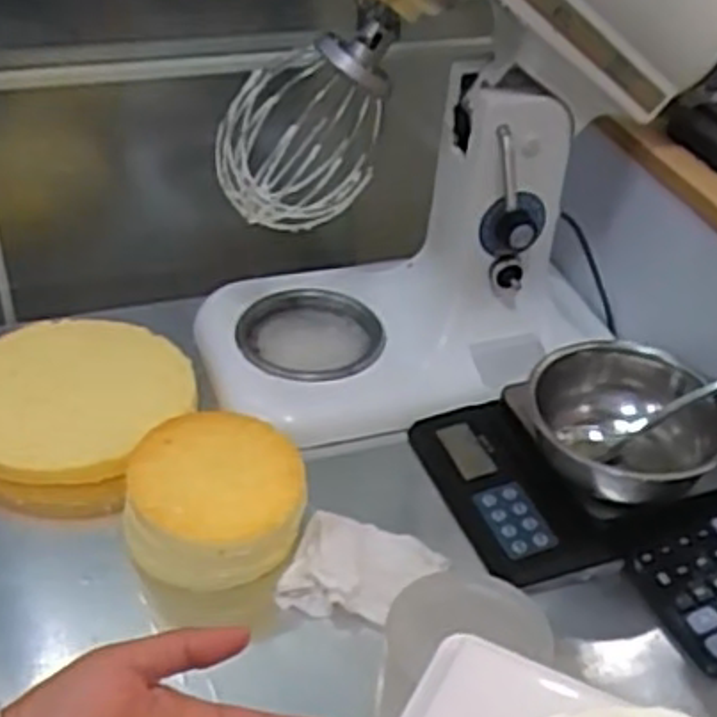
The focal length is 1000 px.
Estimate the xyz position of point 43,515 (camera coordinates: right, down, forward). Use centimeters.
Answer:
(-24.4, 12.4, 79.0)

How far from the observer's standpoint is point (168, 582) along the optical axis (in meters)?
0.726

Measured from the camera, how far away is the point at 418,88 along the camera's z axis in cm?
105.1

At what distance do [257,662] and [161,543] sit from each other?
0.362 feet

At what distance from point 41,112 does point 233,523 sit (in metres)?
0.758

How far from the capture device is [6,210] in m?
1.245

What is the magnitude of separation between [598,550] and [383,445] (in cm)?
21.4

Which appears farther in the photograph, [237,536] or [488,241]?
[488,241]

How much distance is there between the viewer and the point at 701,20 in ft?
2.531

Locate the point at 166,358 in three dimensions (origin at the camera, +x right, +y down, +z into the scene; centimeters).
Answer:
(-16.3, 0.2, 86.8)

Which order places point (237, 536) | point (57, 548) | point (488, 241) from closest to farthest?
point (237, 536)
point (57, 548)
point (488, 241)

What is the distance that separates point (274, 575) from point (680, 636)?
0.295m

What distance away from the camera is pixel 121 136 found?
1.274 meters

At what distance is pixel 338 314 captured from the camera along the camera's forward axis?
0.972m

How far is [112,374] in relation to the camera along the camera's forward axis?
853mm

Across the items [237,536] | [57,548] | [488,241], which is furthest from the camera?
[488,241]

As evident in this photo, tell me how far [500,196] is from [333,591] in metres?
0.352

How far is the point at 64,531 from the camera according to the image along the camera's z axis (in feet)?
2.581

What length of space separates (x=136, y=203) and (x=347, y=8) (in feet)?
1.510

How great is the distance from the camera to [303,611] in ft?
2.323

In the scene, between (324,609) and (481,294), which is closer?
(324,609)

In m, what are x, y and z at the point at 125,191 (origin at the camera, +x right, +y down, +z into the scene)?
(-0.288, -0.205, 1.280)
